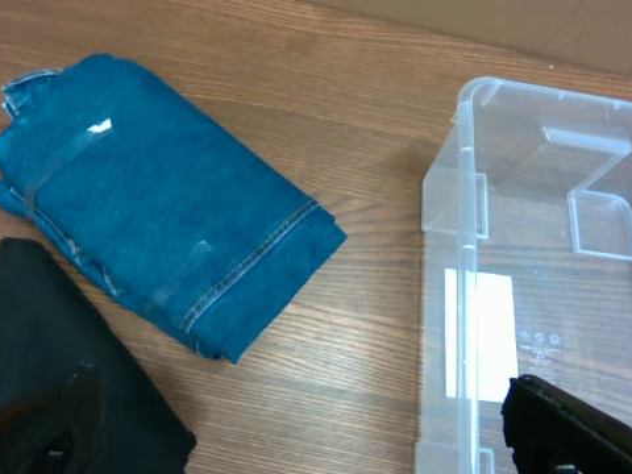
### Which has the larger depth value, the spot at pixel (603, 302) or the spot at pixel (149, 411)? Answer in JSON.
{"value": "spot at pixel (603, 302)"}

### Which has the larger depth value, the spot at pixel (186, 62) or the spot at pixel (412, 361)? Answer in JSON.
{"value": "spot at pixel (186, 62)"}

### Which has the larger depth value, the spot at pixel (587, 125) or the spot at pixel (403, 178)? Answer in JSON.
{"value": "spot at pixel (403, 178)"}

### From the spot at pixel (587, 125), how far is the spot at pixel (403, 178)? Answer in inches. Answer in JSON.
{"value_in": 6.9}

